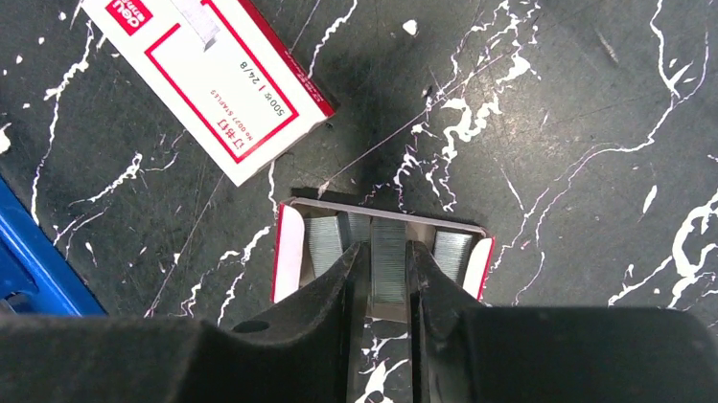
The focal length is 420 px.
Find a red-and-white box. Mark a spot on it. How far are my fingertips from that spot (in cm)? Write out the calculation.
Where the fingertips would meet: at (385, 249), depth ≈ 14.9 cm
Red-and-white box: at (181, 23), depth ≈ 12.1 cm
Forward = object depth - fingertip depth = 12.1 - 14.9 = -2.8 cm
Right of the fingertips ≈ -5.9 cm
Down from the fingertips ≈ -7.0 cm
Distance = √(forward² + right² + down²) = √((-2.8)² + (-5.9)² + (-7.0)²) = 9.6 cm
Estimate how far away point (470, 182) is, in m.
0.146
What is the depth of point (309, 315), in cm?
8.0
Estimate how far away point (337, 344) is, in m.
0.094
